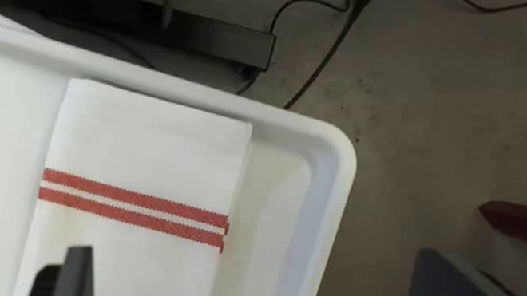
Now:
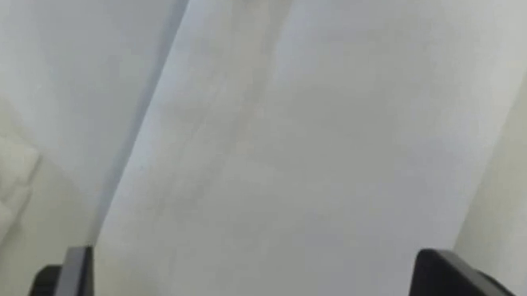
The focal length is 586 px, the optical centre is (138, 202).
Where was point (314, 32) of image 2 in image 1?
out of view
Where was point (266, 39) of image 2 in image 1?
out of view
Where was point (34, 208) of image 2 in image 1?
out of view
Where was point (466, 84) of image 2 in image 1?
out of view
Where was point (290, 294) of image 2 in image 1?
out of view
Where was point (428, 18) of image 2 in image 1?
[145, 295]
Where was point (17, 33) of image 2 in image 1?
out of view
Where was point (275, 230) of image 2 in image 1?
out of view
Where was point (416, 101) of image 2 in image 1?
out of view
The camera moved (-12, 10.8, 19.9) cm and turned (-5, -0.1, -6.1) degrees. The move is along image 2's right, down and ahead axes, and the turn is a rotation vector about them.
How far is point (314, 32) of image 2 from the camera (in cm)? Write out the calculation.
Match in image 1: out of view, so can't triangulate
Depth ≈ 24.8 cm
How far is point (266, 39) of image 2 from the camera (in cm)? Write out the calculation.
Match in image 1: out of view, so can't triangulate
Depth ≈ 24.9 cm
